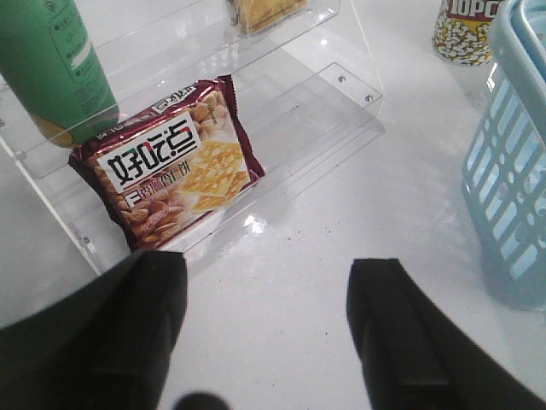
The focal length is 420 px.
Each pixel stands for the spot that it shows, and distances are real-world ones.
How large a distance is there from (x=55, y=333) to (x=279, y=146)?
41.4cm

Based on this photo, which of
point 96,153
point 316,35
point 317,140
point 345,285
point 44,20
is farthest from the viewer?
point 316,35

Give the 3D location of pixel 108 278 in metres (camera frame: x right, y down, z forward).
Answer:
(-0.037, 0.021, 0.095)

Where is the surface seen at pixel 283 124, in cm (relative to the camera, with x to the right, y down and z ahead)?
(1.2, -7.4, 50.0)

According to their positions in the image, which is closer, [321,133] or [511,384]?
[511,384]

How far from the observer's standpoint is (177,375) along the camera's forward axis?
1.124 feet

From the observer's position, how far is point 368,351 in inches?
3.67

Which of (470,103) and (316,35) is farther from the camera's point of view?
(316,35)

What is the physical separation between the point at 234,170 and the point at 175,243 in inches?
3.54

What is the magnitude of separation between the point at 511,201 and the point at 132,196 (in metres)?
0.308

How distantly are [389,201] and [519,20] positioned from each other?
0.656ft

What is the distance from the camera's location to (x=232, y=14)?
1.339 feet

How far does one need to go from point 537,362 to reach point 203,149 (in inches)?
12.92

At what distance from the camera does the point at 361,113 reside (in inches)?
20.03

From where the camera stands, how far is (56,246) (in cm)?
40.8

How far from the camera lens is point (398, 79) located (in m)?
0.542

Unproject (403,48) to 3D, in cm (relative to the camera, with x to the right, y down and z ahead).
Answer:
(17.7, -18.9, 57.7)

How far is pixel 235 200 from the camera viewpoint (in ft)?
1.377

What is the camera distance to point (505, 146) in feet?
1.120

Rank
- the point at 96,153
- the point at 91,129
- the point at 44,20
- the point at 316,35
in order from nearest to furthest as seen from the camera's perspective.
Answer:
the point at 44,20 < the point at 96,153 < the point at 91,129 < the point at 316,35

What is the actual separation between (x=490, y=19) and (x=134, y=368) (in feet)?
1.792

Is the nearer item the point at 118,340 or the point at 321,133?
the point at 118,340

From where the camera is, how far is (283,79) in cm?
54.5
